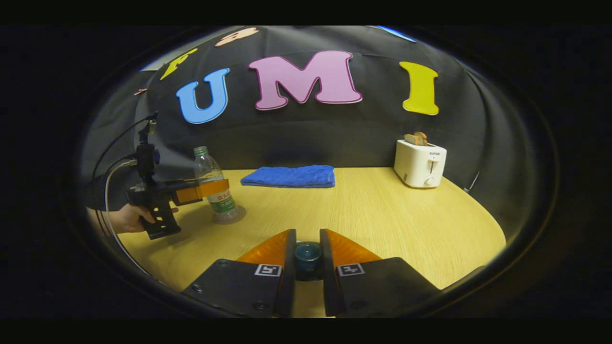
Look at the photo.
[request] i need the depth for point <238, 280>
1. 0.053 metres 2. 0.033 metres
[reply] 1. 0.053 metres
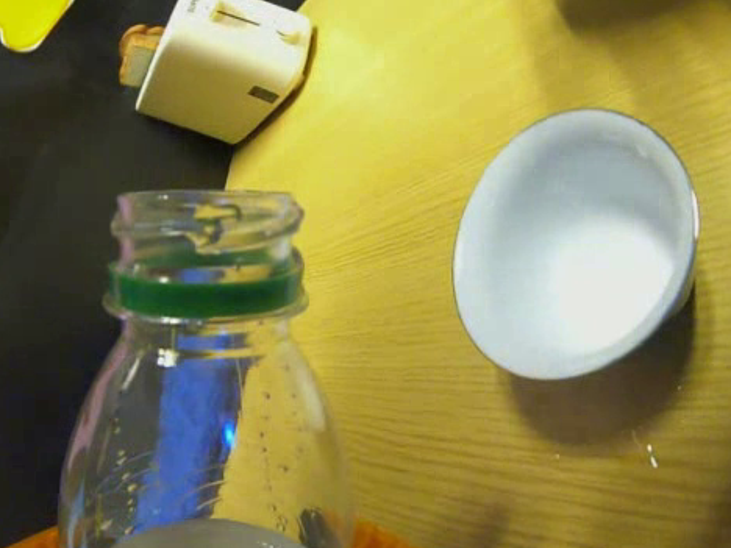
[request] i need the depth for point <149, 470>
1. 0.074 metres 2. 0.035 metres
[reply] 1. 0.074 metres
